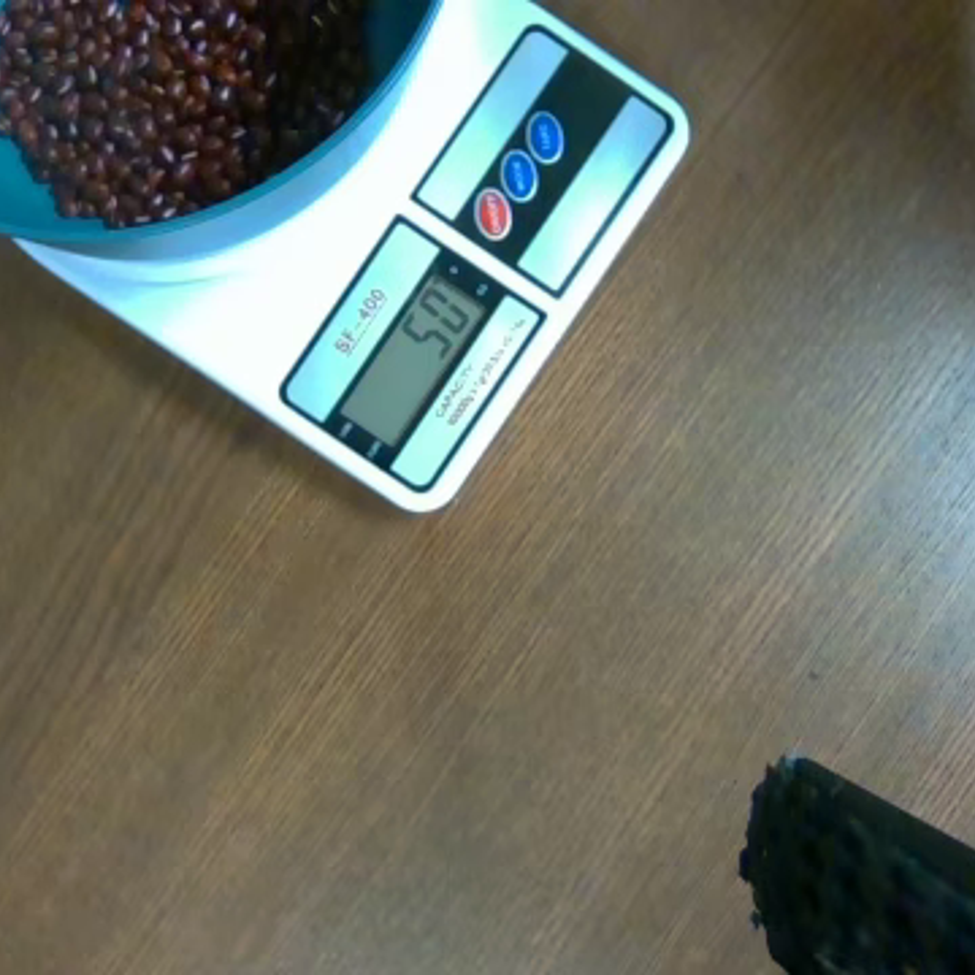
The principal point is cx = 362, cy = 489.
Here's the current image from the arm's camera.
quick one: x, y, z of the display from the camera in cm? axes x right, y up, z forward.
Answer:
(2.2, 4.8, 27.1)
